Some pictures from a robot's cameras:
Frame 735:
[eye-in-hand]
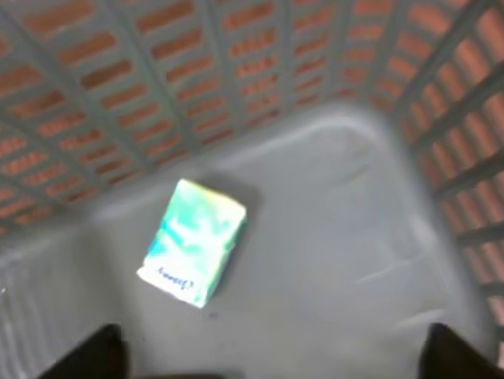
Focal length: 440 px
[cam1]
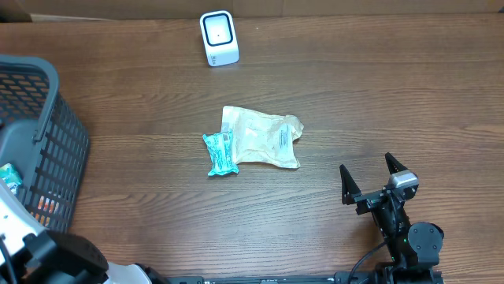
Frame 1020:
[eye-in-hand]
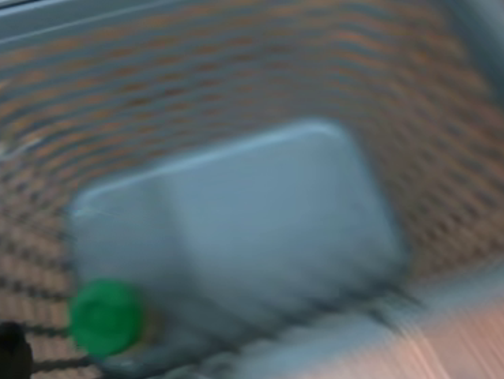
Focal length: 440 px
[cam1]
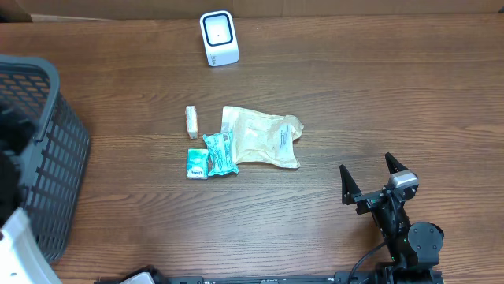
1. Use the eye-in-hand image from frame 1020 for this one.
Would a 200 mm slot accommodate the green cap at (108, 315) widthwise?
yes
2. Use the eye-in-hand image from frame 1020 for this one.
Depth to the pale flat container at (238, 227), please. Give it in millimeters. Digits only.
506
